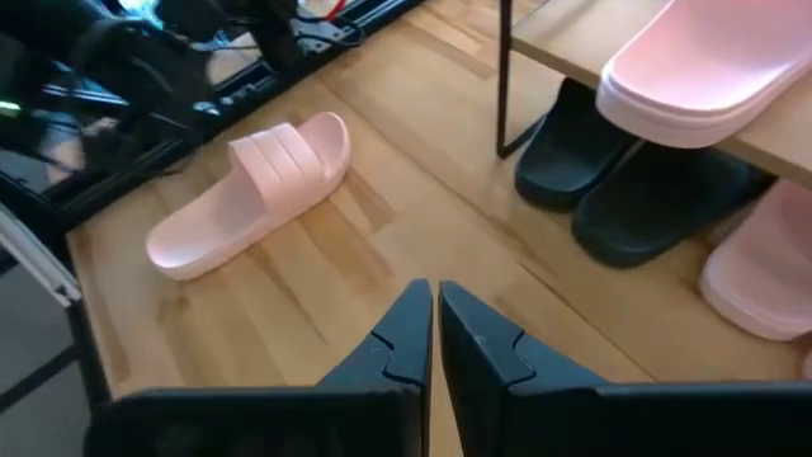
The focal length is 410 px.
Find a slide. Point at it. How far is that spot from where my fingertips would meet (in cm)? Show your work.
Where the fingertips would meet: at (445, 300), depth ≈ 10.9 cm
Slide: at (251, 191), depth ≈ 45.0 cm
Forward = object depth - fingertip depth = 45.0 - 10.9 = 34.1 cm
Right of the fingertips ≈ -17.8 cm
Down from the fingertips ≈ -6.1 cm
Total distance = √(forward² + right² + down²) = √(34.1² + (-17.8)² + (-6.1)²) = 38.9 cm
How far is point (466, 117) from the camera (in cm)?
48.8
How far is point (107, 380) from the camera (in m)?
0.39
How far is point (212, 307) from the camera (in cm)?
41.0
